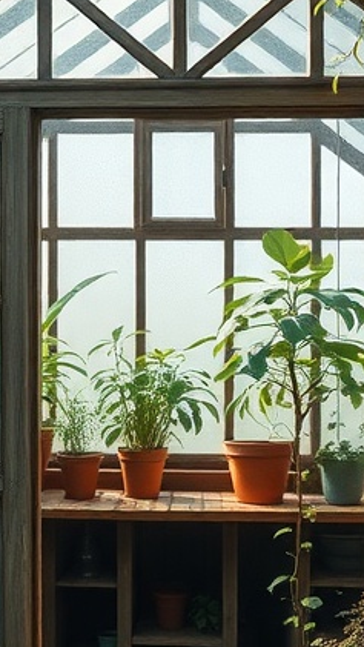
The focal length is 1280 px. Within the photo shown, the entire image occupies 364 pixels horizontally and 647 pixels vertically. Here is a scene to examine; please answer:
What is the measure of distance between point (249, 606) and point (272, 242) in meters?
1.75

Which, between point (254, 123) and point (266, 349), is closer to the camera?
point (266, 349)

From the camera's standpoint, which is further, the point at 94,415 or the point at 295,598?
the point at 94,415

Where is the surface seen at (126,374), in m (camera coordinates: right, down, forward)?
(-0.24, 0.22, 5.56)

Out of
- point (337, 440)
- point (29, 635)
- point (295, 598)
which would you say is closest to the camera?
point (29, 635)

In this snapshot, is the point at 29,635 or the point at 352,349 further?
the point at 352,349

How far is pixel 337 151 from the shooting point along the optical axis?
5.48 m

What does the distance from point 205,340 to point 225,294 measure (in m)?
0.80

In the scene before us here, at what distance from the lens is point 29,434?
3424mm

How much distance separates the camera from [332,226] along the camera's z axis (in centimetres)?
551

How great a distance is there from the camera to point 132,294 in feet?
18.5

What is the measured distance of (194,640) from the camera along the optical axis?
5.11 metres

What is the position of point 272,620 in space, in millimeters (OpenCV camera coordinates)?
(386, 1264, 5452)

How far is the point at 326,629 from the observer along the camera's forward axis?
516cm

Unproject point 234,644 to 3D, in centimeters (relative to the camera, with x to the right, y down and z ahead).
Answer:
(21, 127, 503)

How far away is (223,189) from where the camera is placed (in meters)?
5.57

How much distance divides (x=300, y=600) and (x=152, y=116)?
85.4 inches

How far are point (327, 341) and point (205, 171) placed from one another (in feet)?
3.97

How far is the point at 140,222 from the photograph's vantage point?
5600 millimetres

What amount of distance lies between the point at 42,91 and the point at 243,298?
61.2 inches

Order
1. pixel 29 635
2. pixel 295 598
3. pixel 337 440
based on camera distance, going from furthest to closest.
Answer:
pixel 337 440, pixel 295 598, pixel 29 635

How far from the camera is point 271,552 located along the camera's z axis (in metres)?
5.50

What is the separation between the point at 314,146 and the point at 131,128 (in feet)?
2.59
